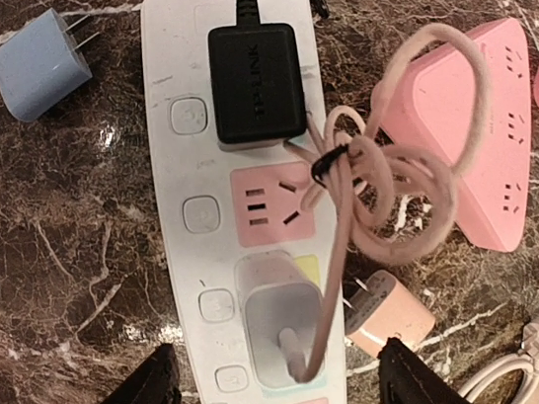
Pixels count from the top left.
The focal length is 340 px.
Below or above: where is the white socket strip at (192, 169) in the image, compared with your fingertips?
above
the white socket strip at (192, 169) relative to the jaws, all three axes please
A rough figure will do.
0.04 m left / 0.03 m up / 0.06 m forward
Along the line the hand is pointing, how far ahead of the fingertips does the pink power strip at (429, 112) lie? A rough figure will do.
0.07 m
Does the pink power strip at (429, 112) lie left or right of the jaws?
right
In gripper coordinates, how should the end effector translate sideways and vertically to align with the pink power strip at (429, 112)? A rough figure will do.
0.07 m right / 0.06 m up
